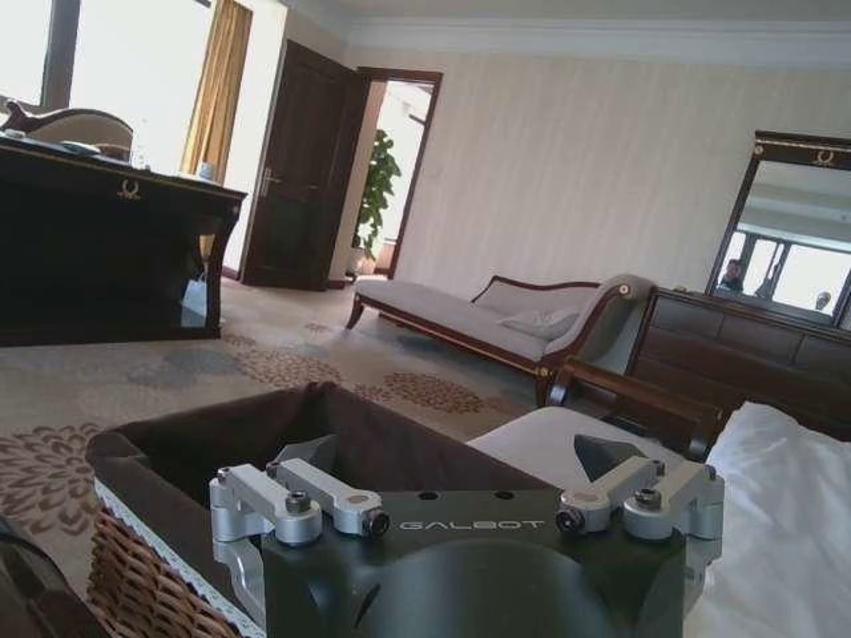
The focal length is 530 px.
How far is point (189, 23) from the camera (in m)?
3.996
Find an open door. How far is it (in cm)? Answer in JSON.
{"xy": [299, 166], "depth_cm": 427.7}
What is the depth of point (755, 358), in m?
2.708
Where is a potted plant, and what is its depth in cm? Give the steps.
Pixel: (376, 186)
Opposite edges: (365, 260), (391, 140)
Apparent size = √((391 − 365)² + (260 − 140)²) = 123 px
True size ≈ 118.4 cm
Depth = focal length × true size ÷ apparent size = 530 × 118.4 ÷ 123 = 510.2 cm
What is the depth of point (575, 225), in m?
3.627
